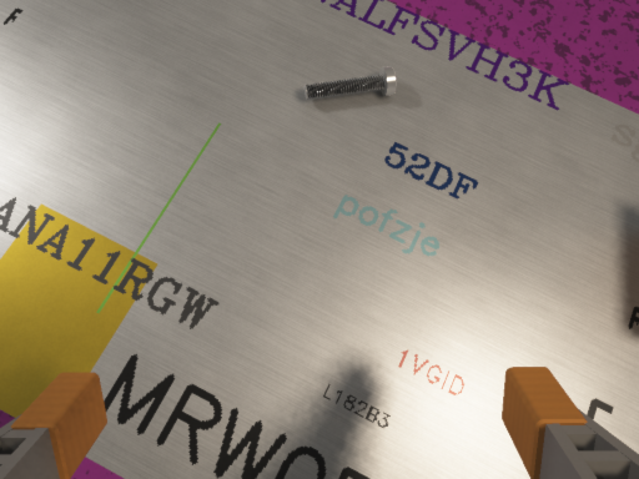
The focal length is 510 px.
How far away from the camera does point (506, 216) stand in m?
0.202

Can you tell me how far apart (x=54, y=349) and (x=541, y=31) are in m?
0.238

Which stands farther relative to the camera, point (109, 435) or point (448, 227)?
point (448, 227)

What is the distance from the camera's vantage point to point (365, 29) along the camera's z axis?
8.82 inches

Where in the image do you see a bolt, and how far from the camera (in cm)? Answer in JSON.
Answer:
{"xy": [356, 85], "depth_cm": 20.6}

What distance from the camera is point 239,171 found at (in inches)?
7.88

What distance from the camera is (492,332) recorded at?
0.188 metres

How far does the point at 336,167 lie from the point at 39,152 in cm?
11.5

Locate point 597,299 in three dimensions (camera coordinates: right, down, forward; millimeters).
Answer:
(105, 23, 194)

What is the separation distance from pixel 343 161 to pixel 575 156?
9.7 centimetres

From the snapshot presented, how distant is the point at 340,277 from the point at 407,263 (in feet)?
0.086

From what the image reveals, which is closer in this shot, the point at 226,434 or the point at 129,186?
the point at 226,434

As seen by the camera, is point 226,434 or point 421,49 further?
point 421,49

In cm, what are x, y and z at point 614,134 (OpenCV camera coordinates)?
(12.5, -4.5, 21.6)

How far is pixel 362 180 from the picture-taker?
0.202m

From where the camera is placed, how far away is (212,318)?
18.3 cm

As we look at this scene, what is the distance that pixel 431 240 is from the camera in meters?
0.197

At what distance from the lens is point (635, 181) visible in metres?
0.210
